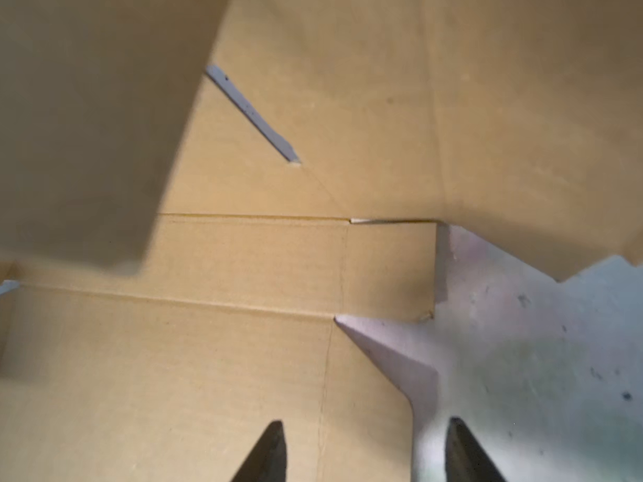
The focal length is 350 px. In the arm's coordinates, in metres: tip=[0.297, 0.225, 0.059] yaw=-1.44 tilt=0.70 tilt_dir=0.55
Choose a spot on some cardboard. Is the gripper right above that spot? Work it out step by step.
Cardboard: pixel (84, 409)
Where the gripper would land: (395, 392)
Offset right in the picture: about -0.162 m
Offset up in the picture: about -0.018 m
Picture right, in the arm's axes = (cos(yaw), sin(yaw)) = (cos(-1.44), sin(-1.44)) = (0.130, -0.991)
Picture up, in the arm's axes = (-sin(yaw), cos(yaw)) = (0.991, 0.130)
Move = offset right * picture right + offset up * picture up = -0.162 * (0.130, -0.991) + (-0.018) * (0.991, 0.130) = (-0.039, 0.158) m
Goal = tip + move = (0.297, 0.225) + (-0.039, 0.158) = (0.258, 0.383) m
Length of the move = sqrt((-0.039)^2 + 0.158^2) = 0.163 m
Lined up (within 0.02 m)? 0.163 >= 0.02, so no
